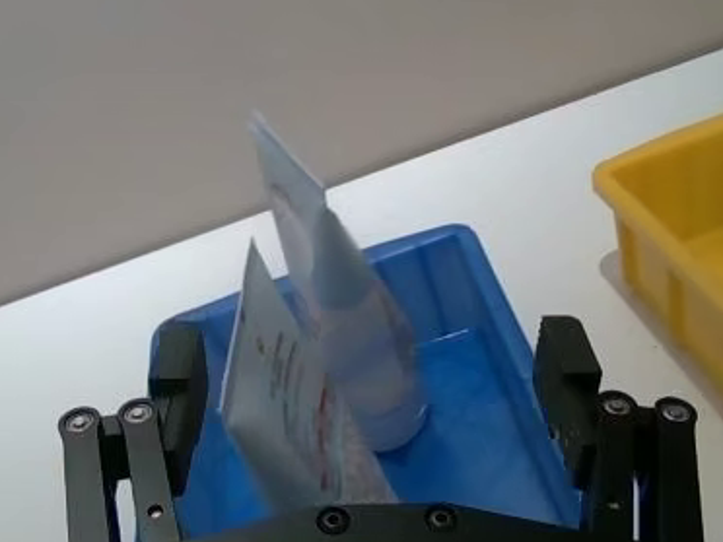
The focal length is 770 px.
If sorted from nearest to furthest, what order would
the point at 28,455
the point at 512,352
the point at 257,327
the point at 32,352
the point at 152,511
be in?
the point at 152,511 → the point at 257,327 → the point at 512,352 → the point at 28,455 → the point at 32,352

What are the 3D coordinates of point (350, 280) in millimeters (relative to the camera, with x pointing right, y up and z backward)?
(-4, -4, -306)

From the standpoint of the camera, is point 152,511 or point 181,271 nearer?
point 152,511

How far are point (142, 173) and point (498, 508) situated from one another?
33.3cm

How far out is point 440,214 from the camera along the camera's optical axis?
1.719 ft

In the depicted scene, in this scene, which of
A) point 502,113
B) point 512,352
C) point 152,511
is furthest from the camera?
point 502,113

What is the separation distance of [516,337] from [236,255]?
0.876 ft

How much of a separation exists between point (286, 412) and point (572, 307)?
9.81 inches

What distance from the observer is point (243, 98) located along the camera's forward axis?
0.518 meters

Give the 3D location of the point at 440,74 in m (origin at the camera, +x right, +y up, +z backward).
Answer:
(0.057, 0.143, -0.555)

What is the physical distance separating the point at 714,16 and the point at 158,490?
0.604 metres

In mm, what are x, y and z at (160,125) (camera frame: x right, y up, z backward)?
(-136, 99, -512)

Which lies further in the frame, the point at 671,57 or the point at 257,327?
the point at 671,57

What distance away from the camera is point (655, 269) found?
38.4 cm

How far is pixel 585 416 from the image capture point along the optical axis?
0.533 ft

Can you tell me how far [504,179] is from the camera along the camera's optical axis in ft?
1.778

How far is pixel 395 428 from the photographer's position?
35.7 centimetres

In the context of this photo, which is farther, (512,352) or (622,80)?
(622,80)

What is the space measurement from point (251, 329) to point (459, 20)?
0.373 metres

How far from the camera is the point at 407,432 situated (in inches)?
14.44

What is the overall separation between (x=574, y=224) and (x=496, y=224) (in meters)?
0.049

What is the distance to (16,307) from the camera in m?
0.553

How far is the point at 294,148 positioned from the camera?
1.822 feet
